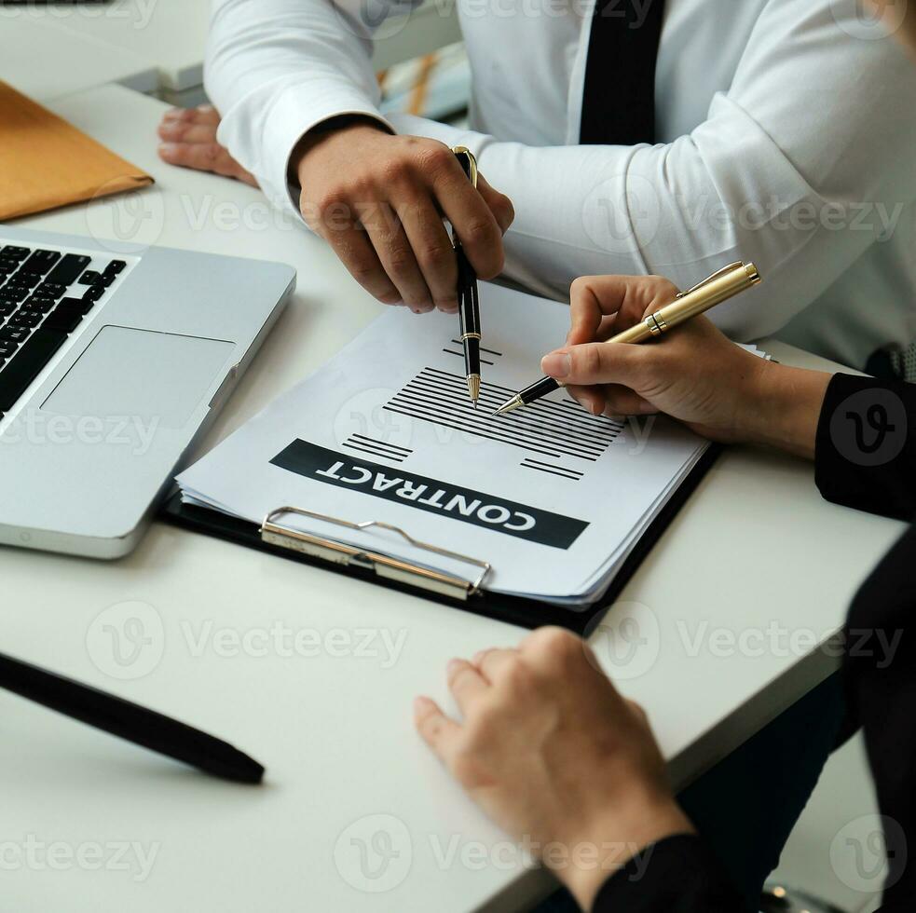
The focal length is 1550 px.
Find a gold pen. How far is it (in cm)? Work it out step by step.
Location: (661, 320)
Endpoints: (493, 414), (756, 268)
Span in the image = √((756 − 493)² + (414 − 268)²) = 301 px
Physical span ≈ 14.0 cm
Distance = focal length × physical span / span in the image = 1550 × 14.0 / 301 = 72.1 cm
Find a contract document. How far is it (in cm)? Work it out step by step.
Location: (454, 456)
Endpoints: (185, 470), (681, 478)
Span in the image = √((681 − 185)² + (478 − 470)²) = 496 px
Physical span ≈ 22.5 cm
Distance = focal length × physical span / span in the image = 1550 × 22.5 / 496 = 70.3 cm
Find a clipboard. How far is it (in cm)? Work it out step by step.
Location: (420, 574)
Endpoints: (159, 518), (635, 569)
Span in the image = √((635 − 159)² + (569 − 518)²) = 479 px
Physical span ≈ 20.2 cm
Distance = focal length × physical span / span in the image = 1550 × 20.2 / 479 = 65.4 cm
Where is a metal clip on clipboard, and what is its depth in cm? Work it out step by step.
Location: (373, 557)
Endpoints: (261, 524), (483, 583)
Span in the image = √((483 − 261)² + (583 − 524)²) = 230 px
Physical span ≈ 9.7 cm
Distance = focal length × physical span / span in the image = 1550 × 9.7 / 230 = 65.4 cm
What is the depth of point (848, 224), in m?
0.818
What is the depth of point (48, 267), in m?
0.803
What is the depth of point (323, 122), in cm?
84.8
